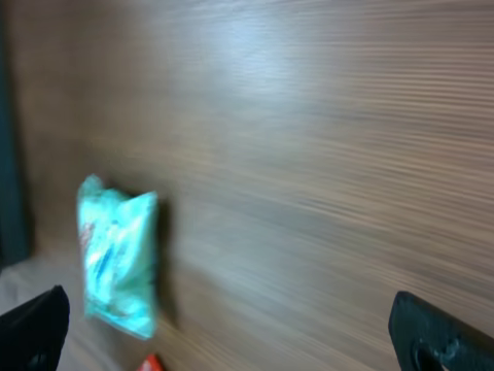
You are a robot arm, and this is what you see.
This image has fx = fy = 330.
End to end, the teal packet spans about eleven centimetres.
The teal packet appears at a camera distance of twenty-five centimetres.
